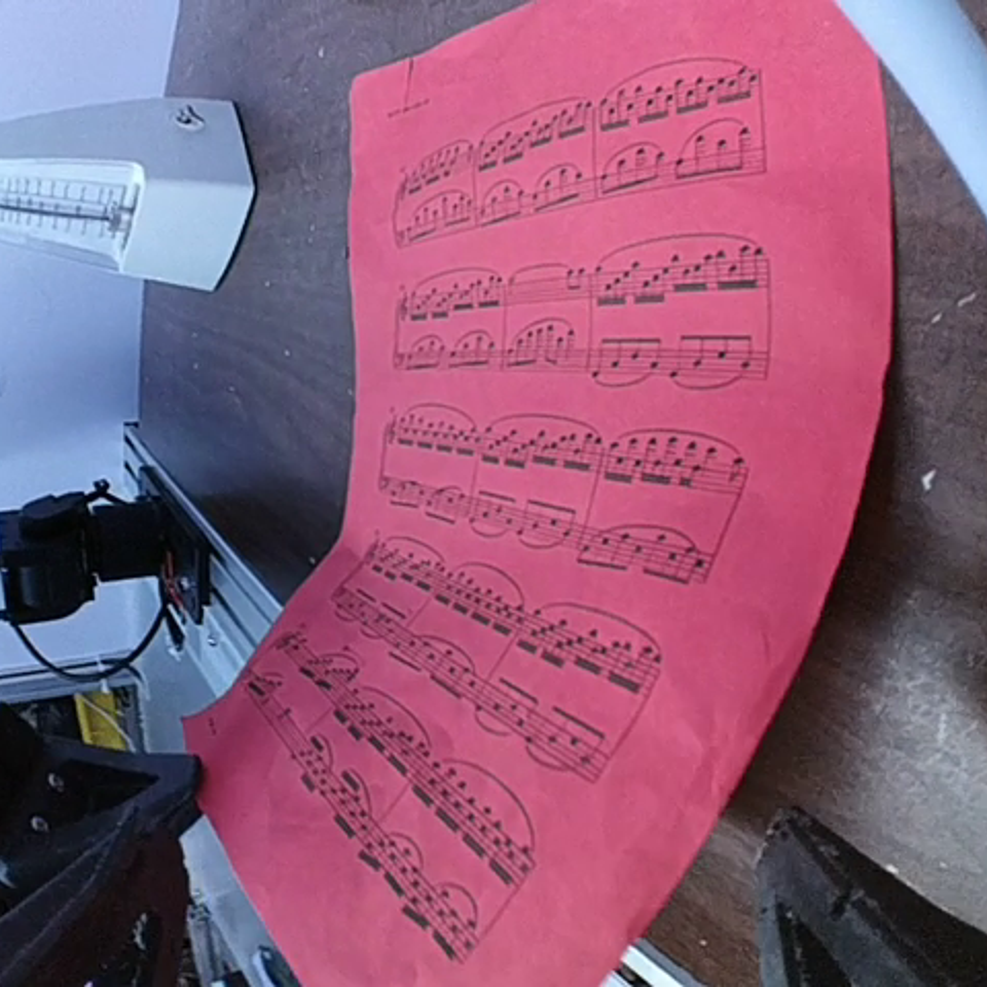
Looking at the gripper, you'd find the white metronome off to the left in this shot.
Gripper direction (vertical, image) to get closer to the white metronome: up.
